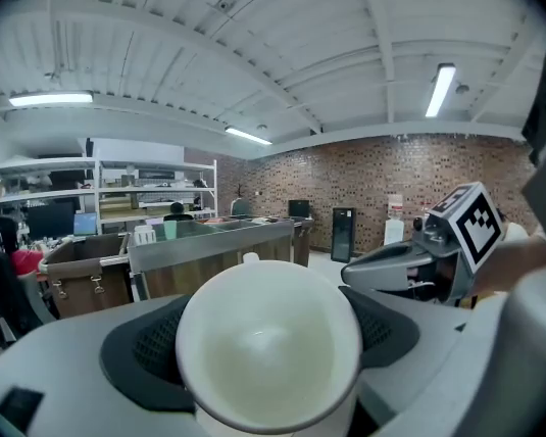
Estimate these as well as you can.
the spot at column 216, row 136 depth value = 3.32 m
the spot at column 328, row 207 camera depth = 3.25 m
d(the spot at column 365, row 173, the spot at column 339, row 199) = 0.75 m
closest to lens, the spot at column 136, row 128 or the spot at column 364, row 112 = The spot at column 136, row 128
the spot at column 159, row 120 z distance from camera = 2.23 m
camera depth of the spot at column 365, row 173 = 2.69 m
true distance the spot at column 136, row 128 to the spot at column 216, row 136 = 1.79 m
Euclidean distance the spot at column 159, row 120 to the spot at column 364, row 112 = 3.92 m
